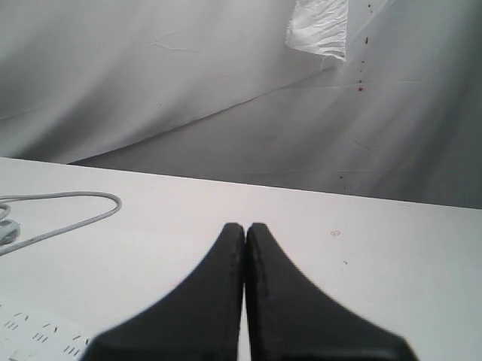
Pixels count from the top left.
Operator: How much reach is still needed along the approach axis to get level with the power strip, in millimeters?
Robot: about 208 millimetres
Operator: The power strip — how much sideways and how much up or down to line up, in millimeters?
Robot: left by 217 millimetres / down by 231 millimetres
